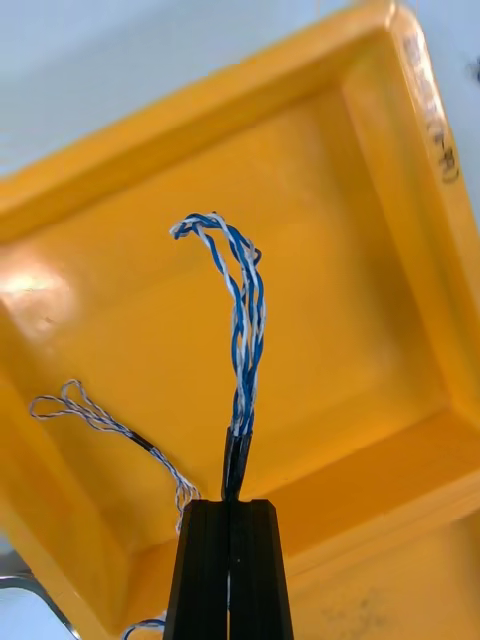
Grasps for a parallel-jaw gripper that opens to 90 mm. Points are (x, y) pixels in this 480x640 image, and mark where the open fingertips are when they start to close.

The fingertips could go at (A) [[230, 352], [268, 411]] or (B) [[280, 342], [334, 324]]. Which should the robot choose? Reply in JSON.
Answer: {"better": "A", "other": "misses"}

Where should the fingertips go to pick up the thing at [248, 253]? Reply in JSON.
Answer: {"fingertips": [[208, 377], [266, 358]]}

